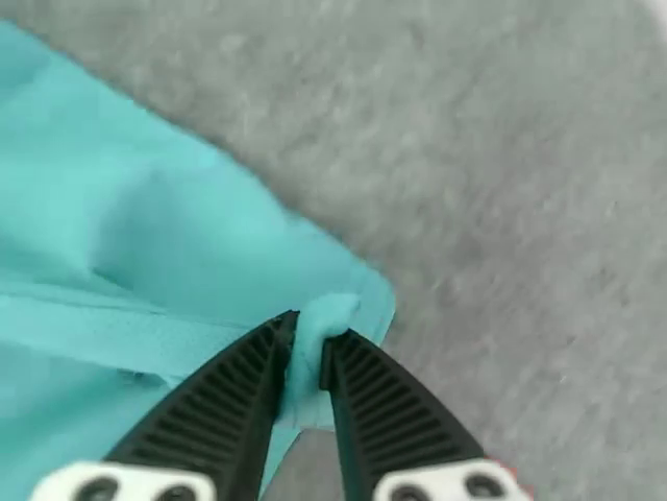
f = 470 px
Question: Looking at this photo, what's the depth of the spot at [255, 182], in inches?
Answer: Approx. 6.7 in.

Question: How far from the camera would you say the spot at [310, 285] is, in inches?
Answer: Approx. 6.9 in.

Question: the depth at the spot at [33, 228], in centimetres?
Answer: Approx. 14.1 cm.

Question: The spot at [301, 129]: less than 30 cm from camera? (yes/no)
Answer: Yes.

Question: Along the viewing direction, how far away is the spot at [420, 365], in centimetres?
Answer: Approx. 21.4 cm.

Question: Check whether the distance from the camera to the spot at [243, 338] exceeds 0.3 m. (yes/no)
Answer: No.

